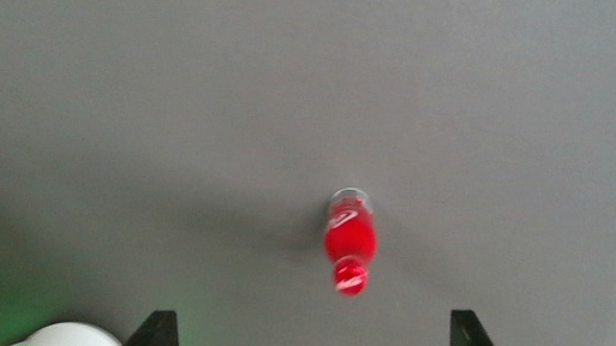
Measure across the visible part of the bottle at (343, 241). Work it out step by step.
Physical span ≈ 5.0 cm
Edges: (324, 241), (376, 241)
Apparent span = 376 - 324 = 52 px
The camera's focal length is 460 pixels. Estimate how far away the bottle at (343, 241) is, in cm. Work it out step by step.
Distance = focal length × physical span / apparent span = 460 × 5.0 / 52 = 44.2 cm
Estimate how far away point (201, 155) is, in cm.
54.1
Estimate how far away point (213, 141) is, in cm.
53.7
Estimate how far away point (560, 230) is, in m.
0.56
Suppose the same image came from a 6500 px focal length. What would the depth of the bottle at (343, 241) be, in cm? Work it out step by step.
Distance = focal length × physical span / apparent span = 6500 × 5.0 / 52 = 625.0 cm
